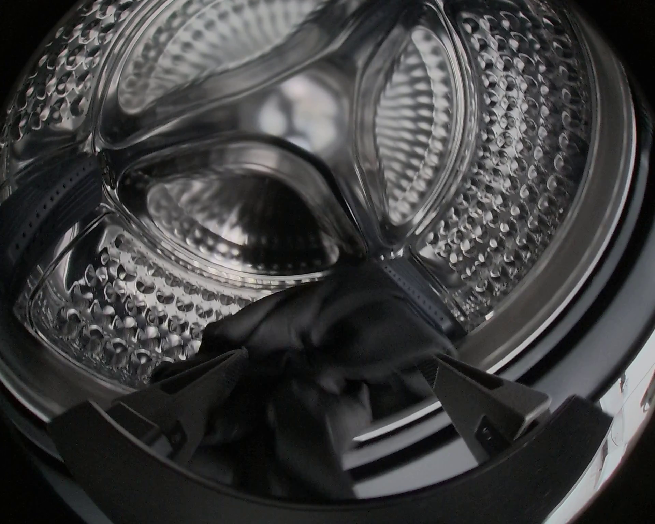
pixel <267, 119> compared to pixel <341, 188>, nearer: Pixel <267, 119>.
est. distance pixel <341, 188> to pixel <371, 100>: 4.0 inches.
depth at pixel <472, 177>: 8.7 inches.
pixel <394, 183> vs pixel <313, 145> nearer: Pixel <313, 145>.
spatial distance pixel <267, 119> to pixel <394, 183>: 7.0 inches.
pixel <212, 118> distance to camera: 4.6 inches.
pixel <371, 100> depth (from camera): 5.3 inches.
